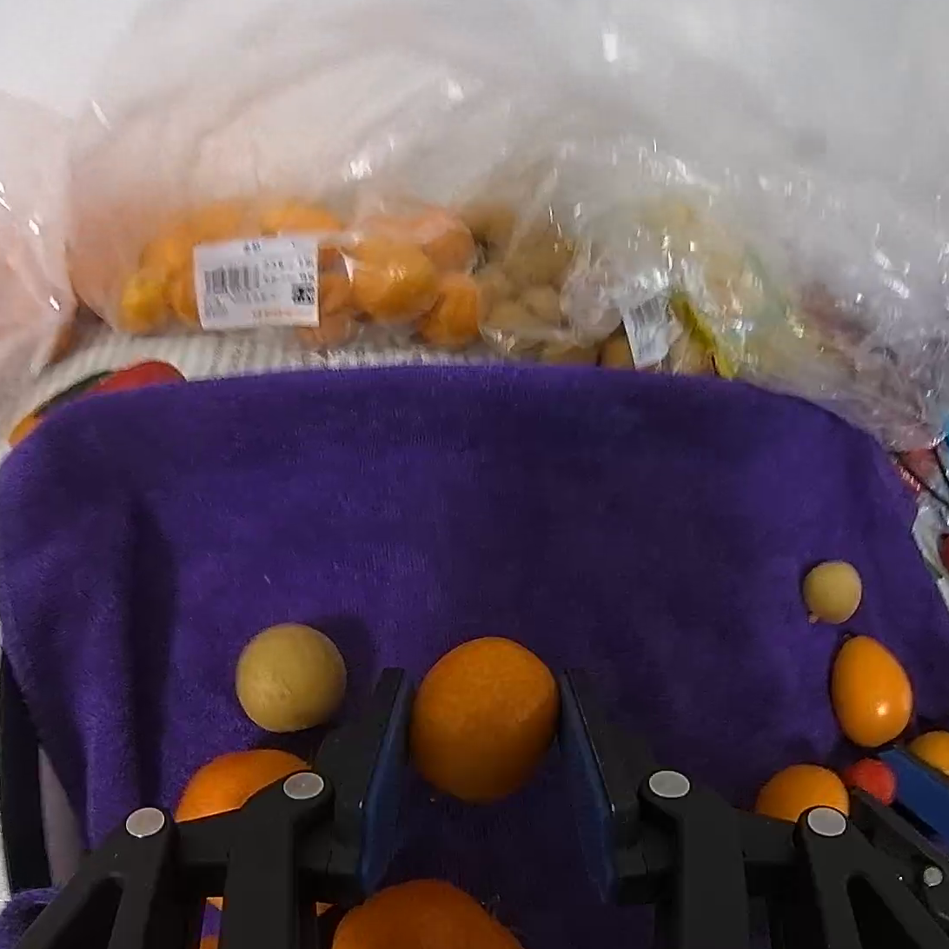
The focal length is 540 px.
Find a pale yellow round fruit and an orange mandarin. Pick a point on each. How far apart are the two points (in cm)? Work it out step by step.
Pale yellow round fruit: pixel (289, 678), depth: about 11.7 cm
Orange mandarin: pixel (485, 715), depth: about 10.1 cm
Difference across the image: about 4.6 cm
Depth difference = 11.7 - 10.1 = 1.6 cm
Total distance = sqrt(difference across the image^2 + depth difference^2) = sqrt(4.6^2 + 1.6^2) = 4.9 cm
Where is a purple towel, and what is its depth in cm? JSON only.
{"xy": [459, 511], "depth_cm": 17.4}
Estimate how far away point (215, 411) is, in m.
0.14
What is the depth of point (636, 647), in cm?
16.4
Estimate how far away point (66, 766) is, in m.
0.10
